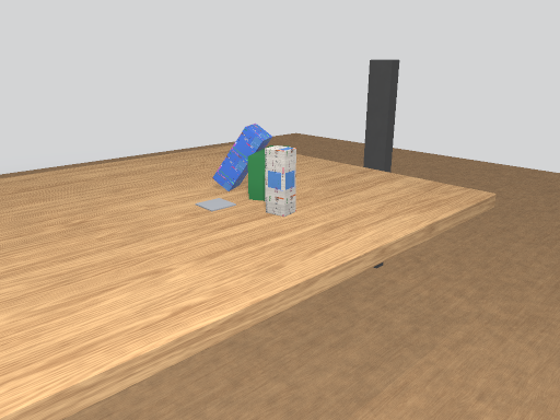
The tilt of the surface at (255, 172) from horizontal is 90°.
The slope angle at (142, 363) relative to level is 90°.
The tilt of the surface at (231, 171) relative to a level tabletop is 90°.
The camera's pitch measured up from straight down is 72°.
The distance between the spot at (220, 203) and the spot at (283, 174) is 0.147 m.
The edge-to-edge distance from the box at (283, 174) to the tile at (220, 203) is 0.068 m.
